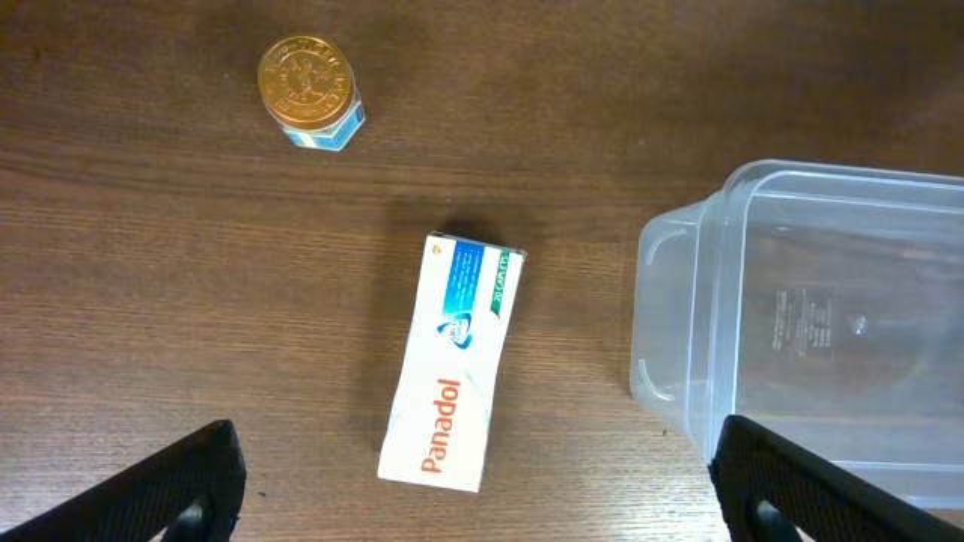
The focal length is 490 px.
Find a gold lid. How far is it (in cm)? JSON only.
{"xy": [306, 80], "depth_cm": 20.8}
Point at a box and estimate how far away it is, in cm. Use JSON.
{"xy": [437, 437], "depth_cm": 23.5}
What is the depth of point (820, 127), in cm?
30.2
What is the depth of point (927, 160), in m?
0.313
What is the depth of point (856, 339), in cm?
30.3
